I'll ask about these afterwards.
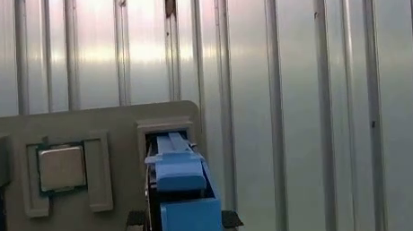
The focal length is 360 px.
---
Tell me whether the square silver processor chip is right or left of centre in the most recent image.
Left
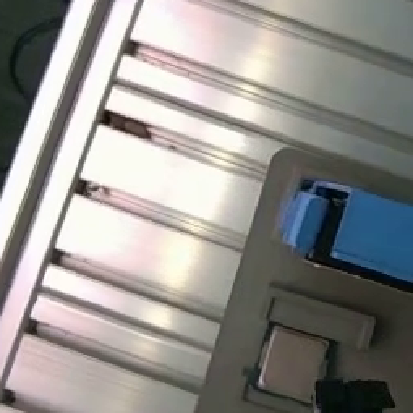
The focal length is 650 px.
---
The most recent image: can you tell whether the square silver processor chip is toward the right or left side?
Right
